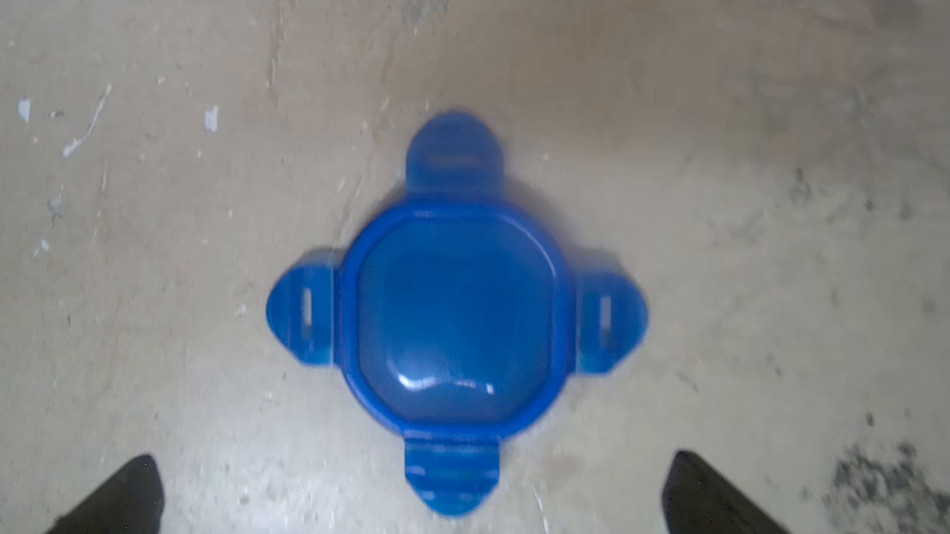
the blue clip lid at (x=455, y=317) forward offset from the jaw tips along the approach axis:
7.7 centimeters
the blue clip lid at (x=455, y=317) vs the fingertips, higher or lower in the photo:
higher
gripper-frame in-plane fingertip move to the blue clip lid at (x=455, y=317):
right 1.5 centimeters, down 2.6 centimeters
